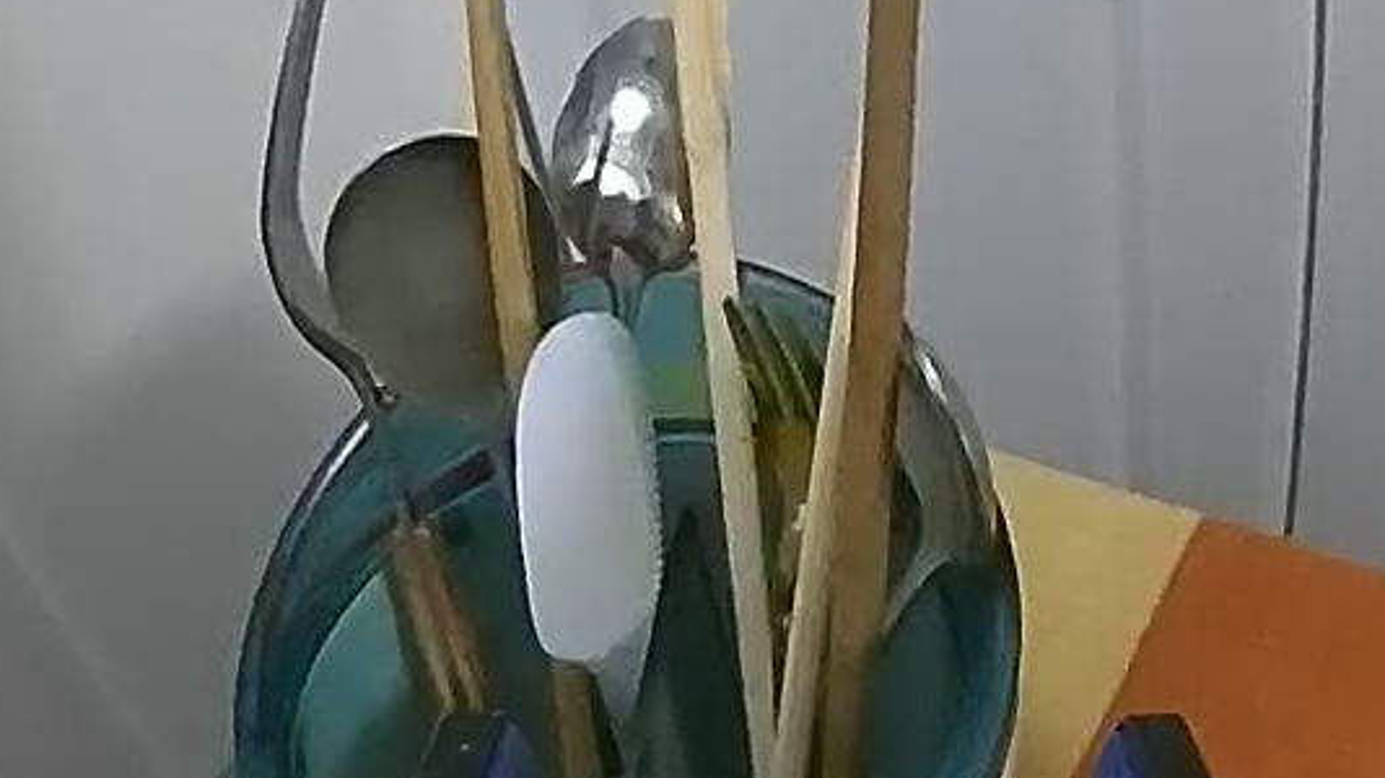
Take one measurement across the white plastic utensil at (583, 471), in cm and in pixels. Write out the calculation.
Physical span: about 6.4 cm
Edges: (571, 313), (600, 690)
Span in pixels = sqrt((600 - 571)^2 + (690 - 313)^2) = 378 px
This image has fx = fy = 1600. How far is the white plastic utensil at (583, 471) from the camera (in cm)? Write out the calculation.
Depth = focal length * physical span / span in pixels = 1600 * 6.4 / 378 = 27.1 cm
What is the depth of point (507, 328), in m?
0.250
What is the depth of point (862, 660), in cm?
23.8
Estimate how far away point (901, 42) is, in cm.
18.6
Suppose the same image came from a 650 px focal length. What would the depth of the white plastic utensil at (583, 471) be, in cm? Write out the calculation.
Depth = focal length * physical span / span in pixels = 650 * 6.4 / 378 = 11.0 cm
